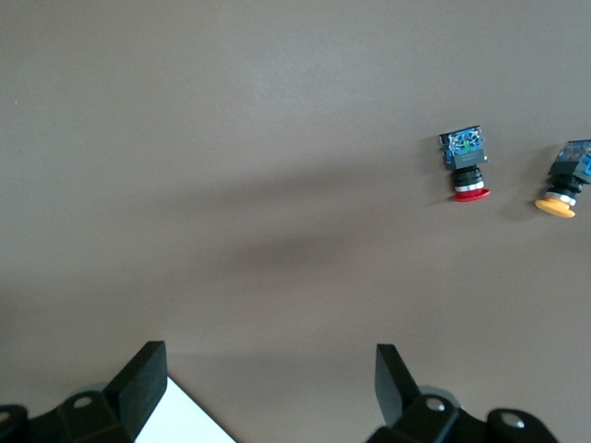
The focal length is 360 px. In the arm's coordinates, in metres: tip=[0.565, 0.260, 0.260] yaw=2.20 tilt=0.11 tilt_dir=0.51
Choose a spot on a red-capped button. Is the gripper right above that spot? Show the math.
Red-capped button: at (467, 167)
Where the gripper would land: (289, 224)
Gap right in the image ≈ 0.194 m
Gap up in the image ≈ 0.068 m
Image right, in the arm's axes = (cos(yaw), sin(yaw)) = (cos(2.20), sin(2.20)) = (-0.589, 0.808)
Image up, in the arm's axes = (-sin(yaw), cos(yaw)) = (-0.808, -0.589)
Move = gap right × image right + gap up × image up = 0.194 × (-0.589, 0.808) + 0.068 × (-0.808, -0.589) = (-0.169, 0.117) m
New position = tip + move = (0.565, 0.260) + (-0.169, 0.117) = (0.396, 0.377) m
Distance to move = √((-0.169)² + 0.117²) = 0.206 m
Lined up (within 0.02 m)? 0.206 ≥ 0.02, so no
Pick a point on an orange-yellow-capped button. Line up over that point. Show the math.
Orange-yellow-capped button: at (564, 185)
Where the gripper would land: (289, 224)
Gap right in the image ≈ 0.301 m
Gap up in the image ≈ 0.048 m
Image right, in the arm's axes = (cos(yaw), sin(yaw)) = (cos(2.20), sin(2.20)) = (-0.589, 0.808)
Image up, in the arm's axes = (-sin(yaw), cos(yaw)) = (-0.808, -0.589)
Move = gap right × image right + gap up × image up = 0.301 × (-0.589, 0.808) + 0.048 × (-0.808, -0.589) = (-0.216, 0.215) m
New position = tip + move = (0.565, 0.260) + (-0.216, 0.215) = (0.349, 0.475) m
Distance to move = √((-0.216)² + 0.215²) = 0.305 m
Lined up before moving (within 0.02 m)? 0.305 ≥ 0.02, so no
